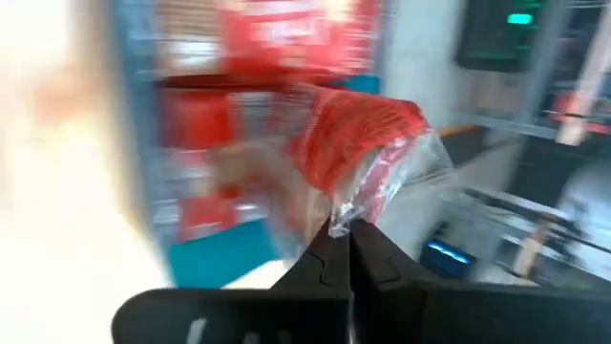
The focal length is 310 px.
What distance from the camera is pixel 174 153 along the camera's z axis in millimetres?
179

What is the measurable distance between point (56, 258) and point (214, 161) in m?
0.107

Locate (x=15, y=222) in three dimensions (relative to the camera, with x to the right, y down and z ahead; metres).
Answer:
(-0.155, 0.026, 0.163)

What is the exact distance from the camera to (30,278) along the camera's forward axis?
17.2 cm

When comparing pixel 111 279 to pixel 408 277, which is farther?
pixel 111 279

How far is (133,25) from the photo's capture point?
157mm

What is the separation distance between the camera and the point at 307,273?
64mm

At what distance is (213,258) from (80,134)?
0.350 feet

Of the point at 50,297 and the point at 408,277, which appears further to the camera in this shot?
the point at 50,297

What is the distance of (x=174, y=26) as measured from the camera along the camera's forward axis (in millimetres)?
165

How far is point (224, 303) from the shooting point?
1.35 inches

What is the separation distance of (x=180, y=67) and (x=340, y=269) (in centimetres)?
15.3

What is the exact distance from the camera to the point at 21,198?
163 mm

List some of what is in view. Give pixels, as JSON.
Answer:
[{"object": "small red popcorn bag", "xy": [357, 144]}]

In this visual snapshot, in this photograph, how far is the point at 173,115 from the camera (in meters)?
0.175

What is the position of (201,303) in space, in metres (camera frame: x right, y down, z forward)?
(-0.012, 0.014, 0.034)

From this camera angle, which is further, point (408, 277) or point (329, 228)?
point (329, 228)

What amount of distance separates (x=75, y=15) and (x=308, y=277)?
0.195 meters
